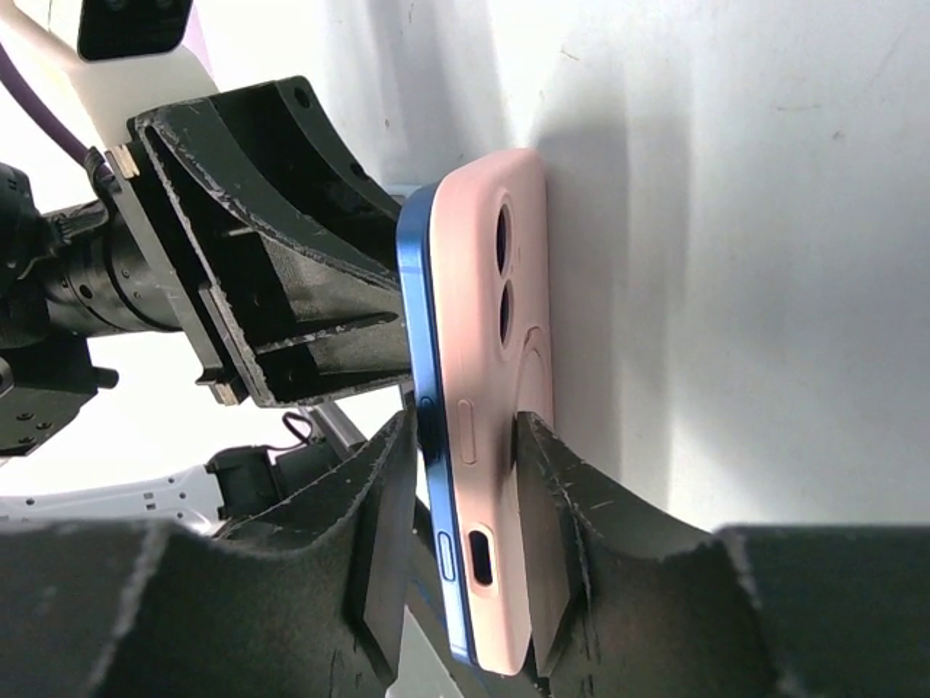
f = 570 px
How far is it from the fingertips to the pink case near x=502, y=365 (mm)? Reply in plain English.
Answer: Right now, the pink case near x=502, y=365 is 19 millimeters from the gripper tips.
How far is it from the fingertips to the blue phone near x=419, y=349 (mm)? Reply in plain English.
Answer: Right now, the blue phone near x=419, y=349 is 25 millimeters from the gripper tips.
